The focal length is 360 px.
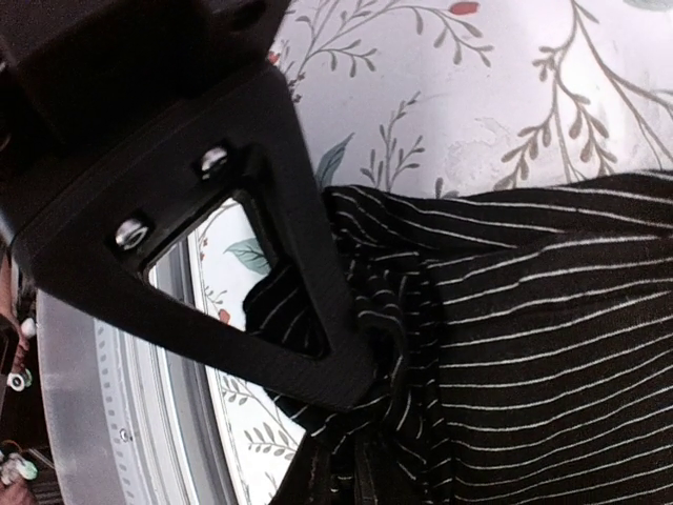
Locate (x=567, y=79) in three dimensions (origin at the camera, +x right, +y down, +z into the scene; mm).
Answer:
(66, -49, 81)

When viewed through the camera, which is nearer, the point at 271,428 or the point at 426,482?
the point at 426,482

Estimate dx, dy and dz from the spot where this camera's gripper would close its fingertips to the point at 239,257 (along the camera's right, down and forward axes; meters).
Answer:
(-0.043, -0.049, 0.055)

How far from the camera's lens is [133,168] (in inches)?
2.00

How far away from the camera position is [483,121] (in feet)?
0.312

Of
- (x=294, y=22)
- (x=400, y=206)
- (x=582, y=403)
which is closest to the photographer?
(x=582, y=403)

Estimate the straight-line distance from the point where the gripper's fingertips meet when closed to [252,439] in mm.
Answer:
60

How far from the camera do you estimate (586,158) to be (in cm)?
7.7

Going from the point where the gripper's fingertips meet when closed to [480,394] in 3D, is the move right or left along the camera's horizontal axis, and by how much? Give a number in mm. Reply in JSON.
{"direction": "right", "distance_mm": 35}

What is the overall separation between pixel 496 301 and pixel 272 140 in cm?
6.6

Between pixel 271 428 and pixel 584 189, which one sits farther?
pixel 271 428

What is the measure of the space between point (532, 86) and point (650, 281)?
6.3cm

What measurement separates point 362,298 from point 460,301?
2.7 cm

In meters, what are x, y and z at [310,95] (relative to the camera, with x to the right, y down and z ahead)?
(-0.011, -0.063, 0.137)

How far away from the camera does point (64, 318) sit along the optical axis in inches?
13.30

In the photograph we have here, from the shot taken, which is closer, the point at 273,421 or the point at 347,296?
the point at 347,296

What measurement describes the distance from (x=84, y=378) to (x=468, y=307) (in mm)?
352

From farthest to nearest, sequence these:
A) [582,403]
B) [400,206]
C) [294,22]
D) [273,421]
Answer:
[294,22]
[273,421]
[400,206]
[582,403]

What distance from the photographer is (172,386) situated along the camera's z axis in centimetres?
17.4

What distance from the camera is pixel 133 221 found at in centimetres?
5.5

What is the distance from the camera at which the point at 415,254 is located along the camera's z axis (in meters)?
0.100

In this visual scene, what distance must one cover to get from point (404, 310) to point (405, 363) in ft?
0.045

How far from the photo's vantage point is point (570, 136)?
0.080 metres

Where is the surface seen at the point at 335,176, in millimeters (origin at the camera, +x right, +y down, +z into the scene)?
(-1, -26, 124)

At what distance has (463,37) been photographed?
3.97 inches

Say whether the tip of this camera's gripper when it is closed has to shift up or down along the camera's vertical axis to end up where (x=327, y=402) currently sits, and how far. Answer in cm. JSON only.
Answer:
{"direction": "up", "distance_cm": 1.7}
